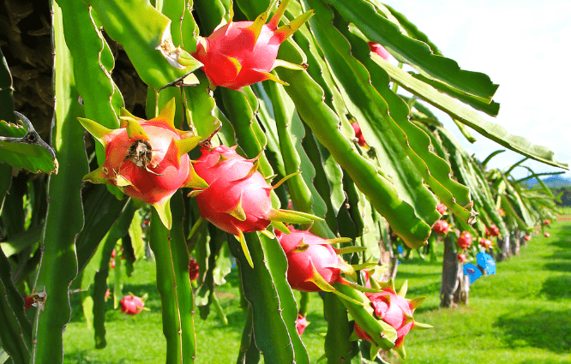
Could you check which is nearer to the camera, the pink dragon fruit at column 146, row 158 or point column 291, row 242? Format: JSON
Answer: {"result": "pink dragon fruit at column 146, row 158"}
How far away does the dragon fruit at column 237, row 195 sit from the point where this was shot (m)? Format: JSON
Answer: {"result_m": 0.602}
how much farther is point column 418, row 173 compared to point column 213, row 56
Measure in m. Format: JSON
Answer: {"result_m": 0.211}
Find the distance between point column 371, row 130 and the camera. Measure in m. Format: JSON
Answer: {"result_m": 0.868}
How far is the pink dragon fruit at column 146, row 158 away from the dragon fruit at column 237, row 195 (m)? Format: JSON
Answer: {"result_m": 0.108}
